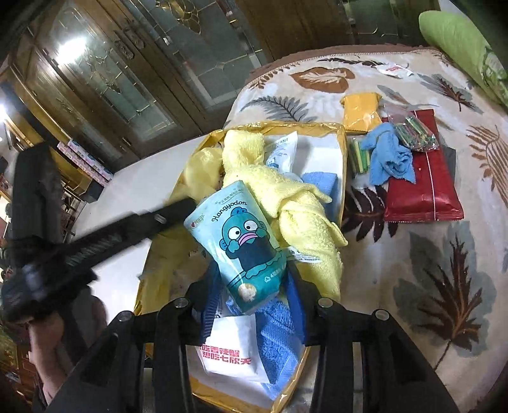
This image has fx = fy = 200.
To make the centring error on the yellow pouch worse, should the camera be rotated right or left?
Left.

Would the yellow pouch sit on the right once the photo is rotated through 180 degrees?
No.

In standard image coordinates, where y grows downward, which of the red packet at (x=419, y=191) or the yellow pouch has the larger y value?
The red packet.

